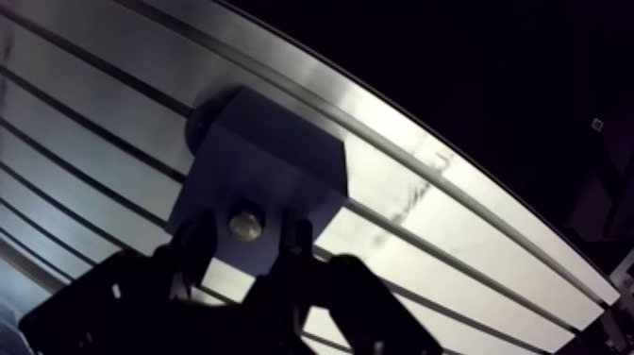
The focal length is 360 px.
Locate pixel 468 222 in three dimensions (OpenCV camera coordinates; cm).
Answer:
(12.0, 2.7, 26.2)

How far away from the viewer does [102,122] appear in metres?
0.23

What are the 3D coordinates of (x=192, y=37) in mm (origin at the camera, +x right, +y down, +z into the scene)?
(-77, -96, 208)

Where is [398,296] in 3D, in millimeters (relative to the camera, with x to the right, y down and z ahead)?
(76, 97, 305)

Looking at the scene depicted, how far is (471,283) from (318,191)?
0.20m

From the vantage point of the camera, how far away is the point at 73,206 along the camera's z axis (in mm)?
275

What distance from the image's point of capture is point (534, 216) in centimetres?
25.5

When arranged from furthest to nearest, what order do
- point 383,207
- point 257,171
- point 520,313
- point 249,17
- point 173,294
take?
1. point 520,313
2. point 383,207
3. point 249,17
4. point 257,171
5. point 173,294

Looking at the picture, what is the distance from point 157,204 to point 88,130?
82 millimetres

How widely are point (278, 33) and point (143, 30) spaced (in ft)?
0.29

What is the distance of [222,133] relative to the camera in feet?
0.53

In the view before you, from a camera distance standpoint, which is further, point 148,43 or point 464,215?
point 464,215

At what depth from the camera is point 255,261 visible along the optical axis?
0.637ft

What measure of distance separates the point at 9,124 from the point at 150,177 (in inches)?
6.34

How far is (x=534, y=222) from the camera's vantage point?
0.26 metres

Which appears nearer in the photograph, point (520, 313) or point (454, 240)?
point (454, 240)

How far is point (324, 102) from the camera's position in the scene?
227mm

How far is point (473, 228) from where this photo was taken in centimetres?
26.4

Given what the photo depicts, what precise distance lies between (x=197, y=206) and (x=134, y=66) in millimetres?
116

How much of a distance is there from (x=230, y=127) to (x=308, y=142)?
0.05m

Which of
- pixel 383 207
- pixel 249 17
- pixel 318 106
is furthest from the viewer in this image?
pixel 383 207

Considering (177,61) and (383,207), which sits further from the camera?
(383,207)

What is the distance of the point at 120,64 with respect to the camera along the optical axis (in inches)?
8.36
